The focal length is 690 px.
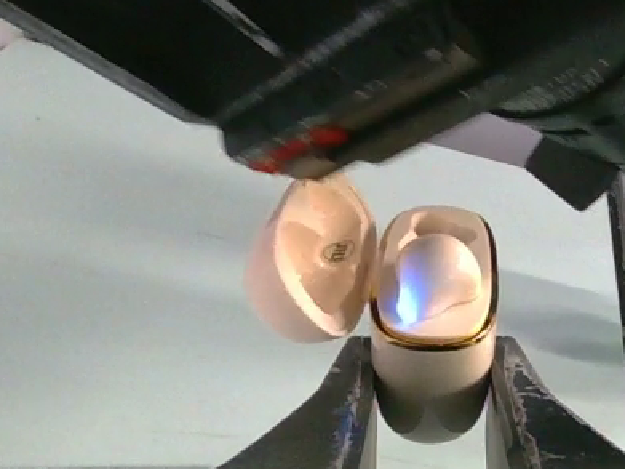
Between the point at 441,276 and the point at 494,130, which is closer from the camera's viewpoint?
the point at 441,276

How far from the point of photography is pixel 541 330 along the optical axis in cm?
59.3

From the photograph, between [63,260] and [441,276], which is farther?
[63,260]

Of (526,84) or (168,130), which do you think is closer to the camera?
(526,84)

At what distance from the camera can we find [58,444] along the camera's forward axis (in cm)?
47.7

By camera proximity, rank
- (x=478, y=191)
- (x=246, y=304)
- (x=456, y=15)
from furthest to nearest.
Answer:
(x=478, y=191), (x=246, y=304), (x=456, y=15)

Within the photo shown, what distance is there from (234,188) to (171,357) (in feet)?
0.71

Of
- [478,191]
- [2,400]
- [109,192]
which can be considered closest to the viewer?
[2,400]

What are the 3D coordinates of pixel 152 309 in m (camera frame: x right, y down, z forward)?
(-0.122, 0.060, 0.571)

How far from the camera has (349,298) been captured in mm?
124

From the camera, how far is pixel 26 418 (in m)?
0.49

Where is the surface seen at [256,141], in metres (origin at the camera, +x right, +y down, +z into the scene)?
(-0.009, -0.016, 0.126)

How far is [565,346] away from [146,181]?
420 millimetres

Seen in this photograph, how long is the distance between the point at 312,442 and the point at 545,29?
0.07 m

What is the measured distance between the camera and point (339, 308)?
12.3 centimetres

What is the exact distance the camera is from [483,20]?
10.8 centimetres

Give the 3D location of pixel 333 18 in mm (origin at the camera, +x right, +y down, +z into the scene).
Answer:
(4, -33, 110)

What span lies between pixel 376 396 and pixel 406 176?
637 millimetres

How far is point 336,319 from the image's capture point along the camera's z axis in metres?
0.12

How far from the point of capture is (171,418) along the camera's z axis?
0.50 meters

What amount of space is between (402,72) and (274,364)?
0.45 meters

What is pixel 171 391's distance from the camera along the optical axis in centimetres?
51.4

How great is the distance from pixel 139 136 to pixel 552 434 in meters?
0.70
